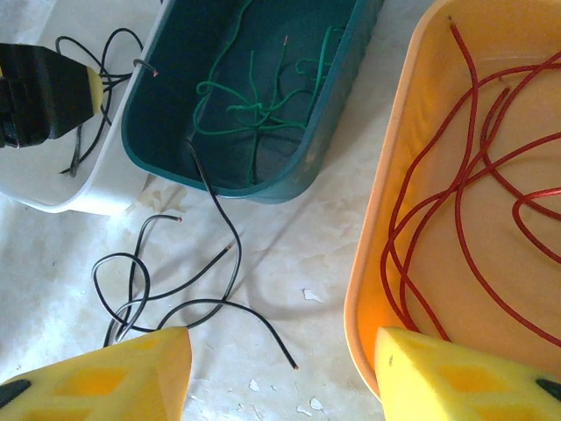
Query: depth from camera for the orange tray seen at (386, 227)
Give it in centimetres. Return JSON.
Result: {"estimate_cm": 20.2}
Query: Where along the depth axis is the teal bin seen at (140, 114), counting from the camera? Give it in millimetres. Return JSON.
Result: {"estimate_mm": 278}
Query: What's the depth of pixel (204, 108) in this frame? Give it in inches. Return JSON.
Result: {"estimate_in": 12.7}
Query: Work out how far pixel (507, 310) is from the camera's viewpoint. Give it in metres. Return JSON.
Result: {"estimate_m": 0.189}
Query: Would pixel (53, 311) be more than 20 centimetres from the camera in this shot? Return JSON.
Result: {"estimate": true}
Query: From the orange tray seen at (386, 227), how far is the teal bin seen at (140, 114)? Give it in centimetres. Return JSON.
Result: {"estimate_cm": 21.0}
